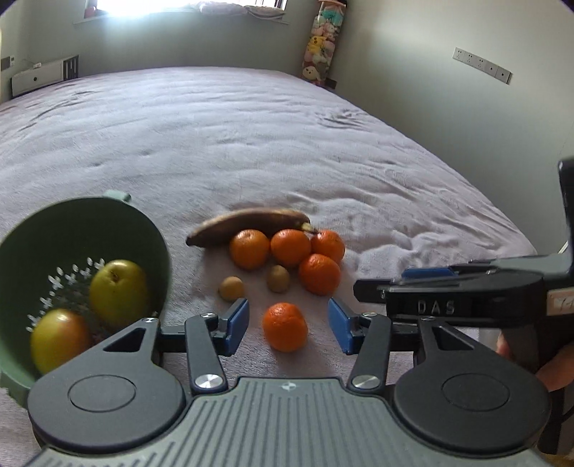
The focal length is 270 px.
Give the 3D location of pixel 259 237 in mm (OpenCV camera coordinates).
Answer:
(-32, -3, 304)

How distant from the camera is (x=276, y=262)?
0.317 metres

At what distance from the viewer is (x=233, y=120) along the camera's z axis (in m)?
0.630

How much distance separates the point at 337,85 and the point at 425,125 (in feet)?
3.407

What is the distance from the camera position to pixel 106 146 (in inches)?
17.50

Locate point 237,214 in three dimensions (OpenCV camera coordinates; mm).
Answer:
(-61, -30, 319)

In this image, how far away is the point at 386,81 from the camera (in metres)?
1.735

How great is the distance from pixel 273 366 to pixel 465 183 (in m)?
0.837

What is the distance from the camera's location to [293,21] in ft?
6.066

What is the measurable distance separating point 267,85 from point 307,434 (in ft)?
4.022

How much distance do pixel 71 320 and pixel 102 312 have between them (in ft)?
0.115

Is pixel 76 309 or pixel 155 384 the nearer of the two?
pixel 155 384

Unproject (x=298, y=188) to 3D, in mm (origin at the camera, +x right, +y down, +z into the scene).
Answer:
(17, -87, 443)

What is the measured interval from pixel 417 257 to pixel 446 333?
0.331 m

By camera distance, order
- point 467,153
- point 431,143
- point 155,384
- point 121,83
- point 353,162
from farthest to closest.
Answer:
point 431,143 → point 467,153 → point 121,83 → point 353,162 → point 155,384

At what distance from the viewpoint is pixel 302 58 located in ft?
7.065

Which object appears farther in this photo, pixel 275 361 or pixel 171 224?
pixel 171 224

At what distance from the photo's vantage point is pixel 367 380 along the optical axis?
0.060m

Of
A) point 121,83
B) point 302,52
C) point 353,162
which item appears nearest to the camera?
point 353,162

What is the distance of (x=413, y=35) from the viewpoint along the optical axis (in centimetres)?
136.6

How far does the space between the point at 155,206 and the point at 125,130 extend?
13.28 inches

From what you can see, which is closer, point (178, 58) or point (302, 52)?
point (178, 58)

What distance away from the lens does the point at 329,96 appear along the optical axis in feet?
3.783
